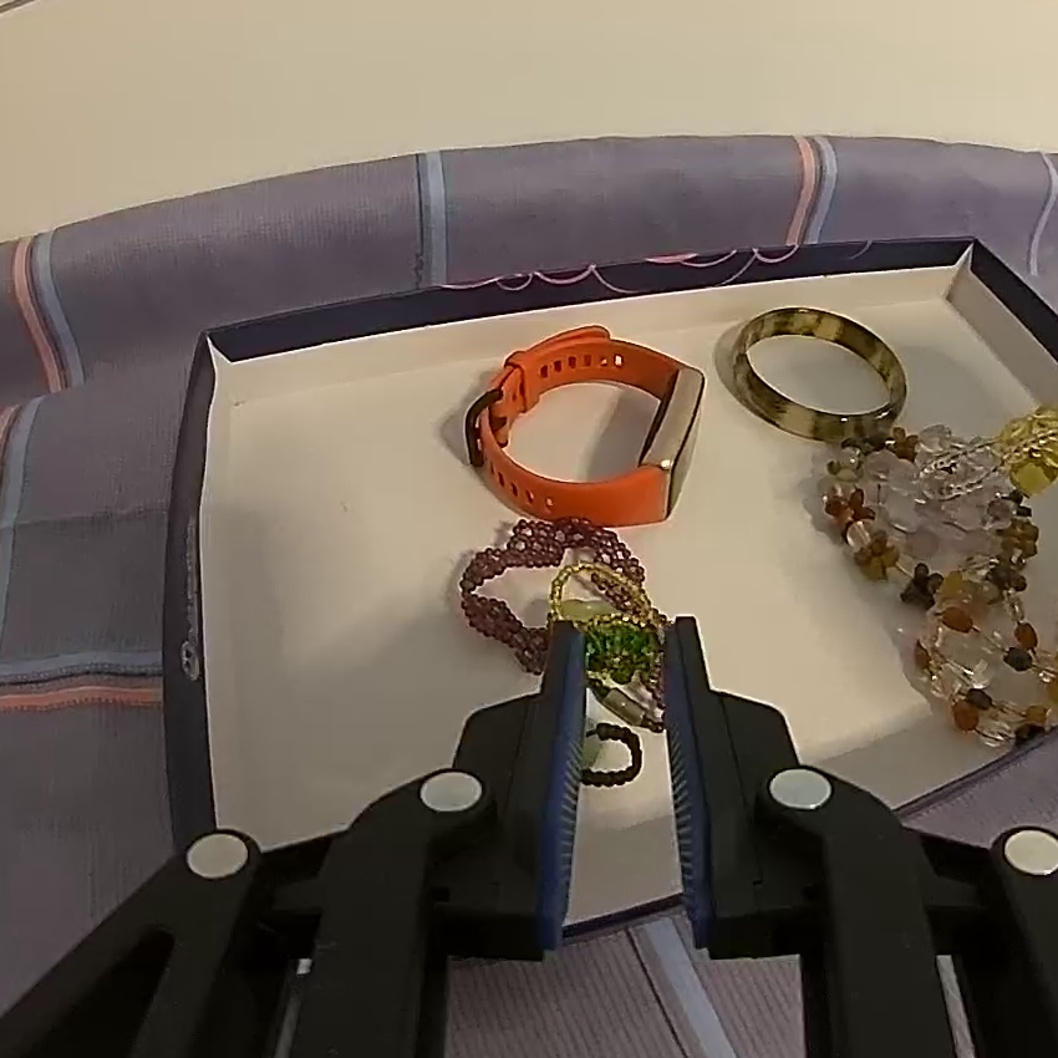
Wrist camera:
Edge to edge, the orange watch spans 6cm.
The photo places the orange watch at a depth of 24cm.
